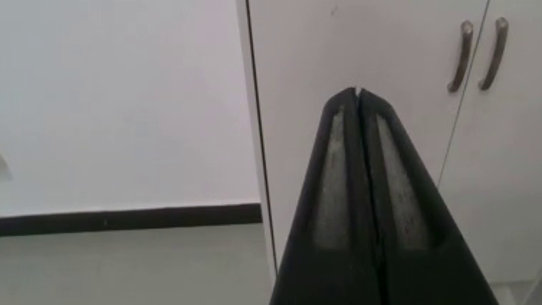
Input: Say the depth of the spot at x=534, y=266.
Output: 31.7 inches
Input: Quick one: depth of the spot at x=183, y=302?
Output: 40.0 inches
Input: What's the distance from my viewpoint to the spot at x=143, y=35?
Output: 30.2 inches
